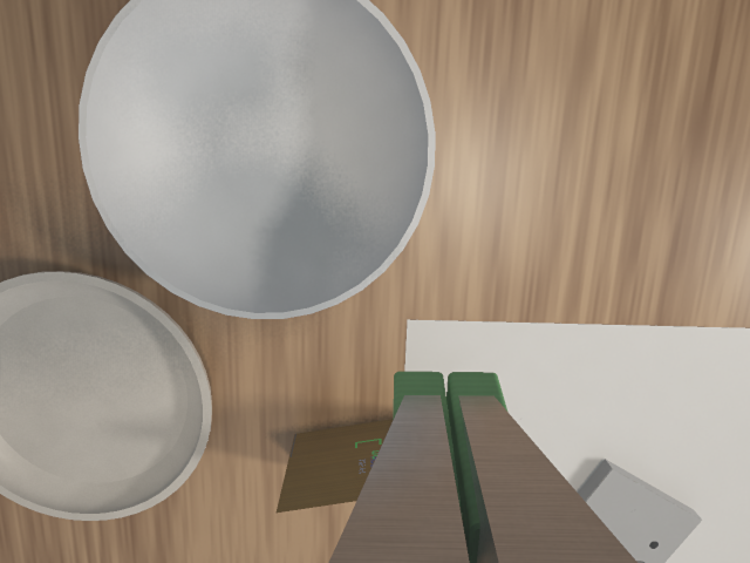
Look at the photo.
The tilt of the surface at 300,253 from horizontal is 37 deg.
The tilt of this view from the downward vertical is 15 deg.
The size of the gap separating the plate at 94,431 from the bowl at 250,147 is 3.0 cm.
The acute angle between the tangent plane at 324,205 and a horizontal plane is 2 deg.
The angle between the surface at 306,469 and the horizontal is 90 deg.
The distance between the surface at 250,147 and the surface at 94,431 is 17.9 cm.
